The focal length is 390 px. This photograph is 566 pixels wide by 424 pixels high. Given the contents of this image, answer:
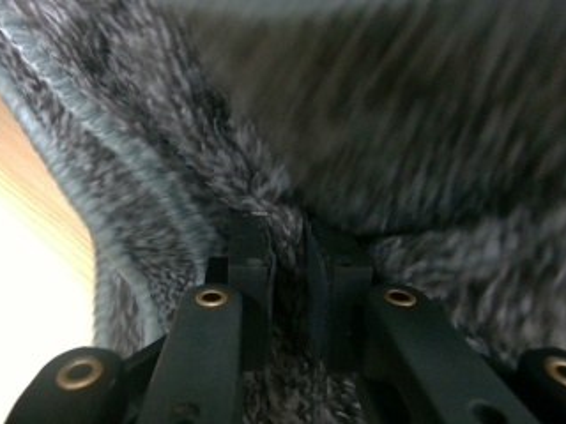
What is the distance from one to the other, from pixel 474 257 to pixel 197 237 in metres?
0.067

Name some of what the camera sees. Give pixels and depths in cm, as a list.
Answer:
- cloth [264,212]: 10.0 cm

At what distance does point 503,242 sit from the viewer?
3.46 inches

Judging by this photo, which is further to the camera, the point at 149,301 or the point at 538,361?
the point at 149,301

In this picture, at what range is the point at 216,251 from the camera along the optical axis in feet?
0.332

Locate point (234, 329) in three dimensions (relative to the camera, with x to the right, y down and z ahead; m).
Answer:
(-0.008, 0.019, 0.062)

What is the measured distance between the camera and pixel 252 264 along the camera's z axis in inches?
3.02

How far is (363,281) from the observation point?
7.8 cm

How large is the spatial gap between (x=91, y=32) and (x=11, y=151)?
7.6cm

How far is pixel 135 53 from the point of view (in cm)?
10.4

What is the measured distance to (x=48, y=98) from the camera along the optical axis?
0.383 feet

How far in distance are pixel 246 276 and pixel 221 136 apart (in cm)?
4.3

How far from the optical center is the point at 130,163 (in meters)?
0.106

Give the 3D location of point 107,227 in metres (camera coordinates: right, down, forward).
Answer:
(-0.053, 0.005, 0.111)

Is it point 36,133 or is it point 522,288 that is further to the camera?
point 36,133

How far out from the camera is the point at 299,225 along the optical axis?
3.82 inches

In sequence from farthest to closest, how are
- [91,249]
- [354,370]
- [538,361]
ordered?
1. [91,249]
2. [354,370]
3. [538,361]

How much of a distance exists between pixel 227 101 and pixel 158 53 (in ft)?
0.076
